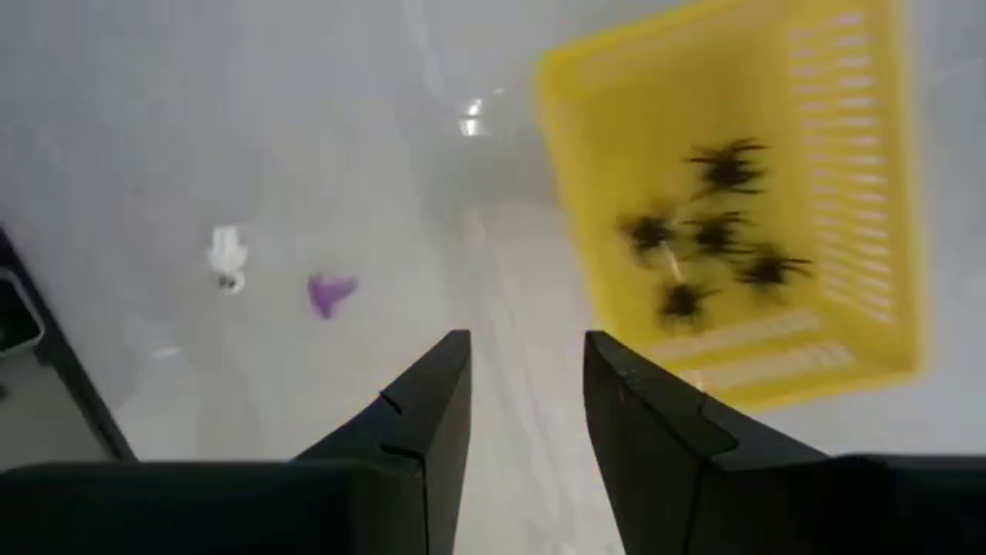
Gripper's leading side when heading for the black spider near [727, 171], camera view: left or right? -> right
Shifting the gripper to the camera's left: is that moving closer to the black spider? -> no
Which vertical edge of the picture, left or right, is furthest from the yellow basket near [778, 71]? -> left
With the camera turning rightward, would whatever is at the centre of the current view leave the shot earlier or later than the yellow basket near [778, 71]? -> earlier
